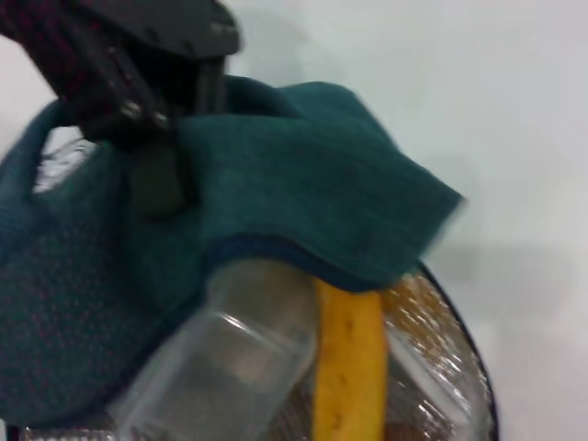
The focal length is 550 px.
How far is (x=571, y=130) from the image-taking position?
43.6cm

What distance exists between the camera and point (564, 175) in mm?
424

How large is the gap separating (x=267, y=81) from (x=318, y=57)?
45mm

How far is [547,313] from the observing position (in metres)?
0.39

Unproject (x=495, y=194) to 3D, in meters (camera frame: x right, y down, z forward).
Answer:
(0.145, -0.021, 0.414)

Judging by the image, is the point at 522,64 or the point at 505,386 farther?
the point at 522,64

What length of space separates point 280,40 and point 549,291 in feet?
0.90

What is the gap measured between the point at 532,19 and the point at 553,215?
6.70 inches

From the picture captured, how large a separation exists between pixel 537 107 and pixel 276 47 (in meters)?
0.21

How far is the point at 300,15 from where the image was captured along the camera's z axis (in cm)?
44.4

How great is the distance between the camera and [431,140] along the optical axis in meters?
0.42

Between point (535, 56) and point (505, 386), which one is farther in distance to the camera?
point (535, 56)

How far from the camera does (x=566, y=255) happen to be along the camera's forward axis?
40.5 centimetres

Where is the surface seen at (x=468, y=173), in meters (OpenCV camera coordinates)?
(0.125, -0.037, 0.417)

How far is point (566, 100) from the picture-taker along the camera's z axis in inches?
17.47

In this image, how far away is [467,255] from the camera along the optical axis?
1.304ft

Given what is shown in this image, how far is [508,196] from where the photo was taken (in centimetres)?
41.5

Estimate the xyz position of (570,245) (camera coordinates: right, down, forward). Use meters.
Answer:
(0.196, 0.017, 0.408)

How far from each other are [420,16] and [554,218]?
19.1 centimetres

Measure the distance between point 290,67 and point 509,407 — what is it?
11.31 inches
